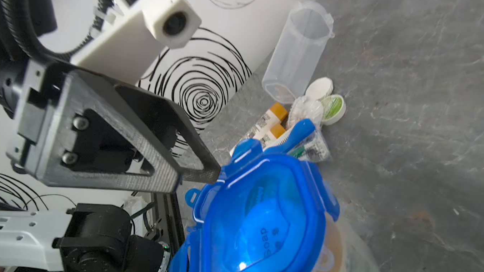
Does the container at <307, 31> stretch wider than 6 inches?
Nope.

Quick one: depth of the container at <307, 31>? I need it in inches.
16.5

